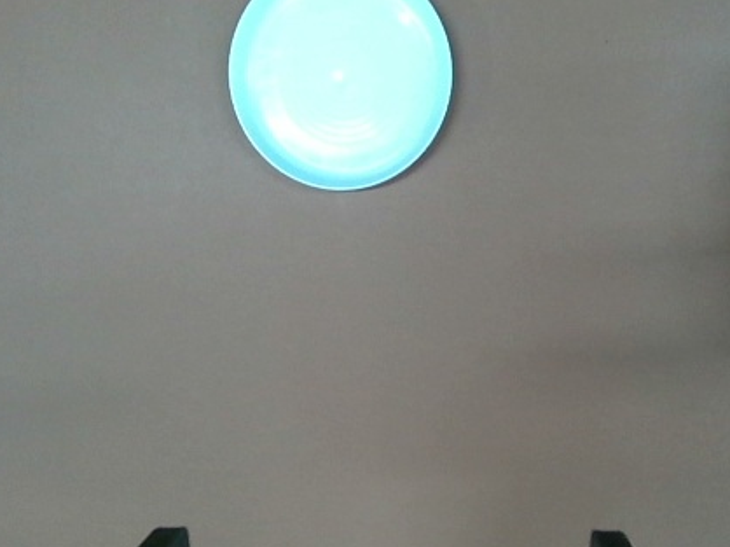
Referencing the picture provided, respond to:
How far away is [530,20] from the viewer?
558mm

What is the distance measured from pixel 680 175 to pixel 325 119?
30.5cm

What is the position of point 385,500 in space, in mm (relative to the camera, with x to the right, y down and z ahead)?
(19, 216, 634)

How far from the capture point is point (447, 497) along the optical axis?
2.047 ft

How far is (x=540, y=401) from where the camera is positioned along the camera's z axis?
599 millimetres

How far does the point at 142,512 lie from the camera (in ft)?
2.206

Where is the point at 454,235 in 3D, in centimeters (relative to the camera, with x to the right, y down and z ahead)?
(7.9, -3.3, 59.1)

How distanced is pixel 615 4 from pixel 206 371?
1.570 feet

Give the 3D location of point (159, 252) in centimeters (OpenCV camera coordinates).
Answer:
(-18.4, -1.8, 63.3)

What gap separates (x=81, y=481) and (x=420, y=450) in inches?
13.18

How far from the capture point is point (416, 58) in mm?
568

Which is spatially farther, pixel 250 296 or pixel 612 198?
pixel 250 296

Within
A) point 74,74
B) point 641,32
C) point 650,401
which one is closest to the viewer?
point 641,32

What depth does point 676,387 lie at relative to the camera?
0.578m

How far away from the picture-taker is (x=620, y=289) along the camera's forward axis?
57.5cm

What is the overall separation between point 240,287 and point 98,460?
0.227 meters

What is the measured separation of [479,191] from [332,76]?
0.157 meters

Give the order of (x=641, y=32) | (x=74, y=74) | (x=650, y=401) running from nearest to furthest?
1. (x=641, y=32)
2. (x=650, y=401)
3. (x=74, y=74)

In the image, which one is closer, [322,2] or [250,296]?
[322,2]

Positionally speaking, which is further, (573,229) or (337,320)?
(337,320)

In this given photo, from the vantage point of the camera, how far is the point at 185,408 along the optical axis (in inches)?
25.60

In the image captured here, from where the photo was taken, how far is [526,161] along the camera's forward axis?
57.3cm

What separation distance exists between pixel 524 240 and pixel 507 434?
179 mm
